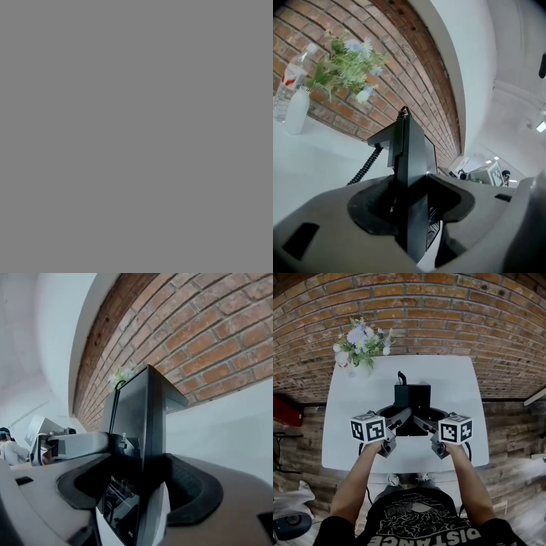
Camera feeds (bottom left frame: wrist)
i need the depth for the phone at pixel (146, 423)
Reply in plain English. The distance between the lens and the phone at pixel (146, 423) is 10.0 cm.
Seen from the camera, which is farther off, the spot at pixel (96, 428) or the spot at pixel (218, 430)? Reply in plain English. When the spot at pixel (96, 428) and the spot at pixel (218, 430) are compared by camera distance, the farther is the spot at pixel (96, 428).
depth check: the spot at pixel (126, 357) vs the spot at pixel (159, 407), which is farther
Reply in plain English. Between the spot at pixel (126, 357) and the spot at pixel (159, 407), the one lying at greater depth is the spot at pixel (126, 357).
Which object lies further away from the lens, the spot at pixel (90, 356) or the spot at pixel (205, 350)? Reply in plain English. Out of the spot at pixel (90, 356) and the spot at pixel (205, 350), the one further from the camera is the spot at pixel (90, 356).
Give the depth of the spot at pixel (81, 410) relative to the camera. Reply in plain English. Measured from the camera, the spot at pixel (81, 410) is 162.4 cm away.
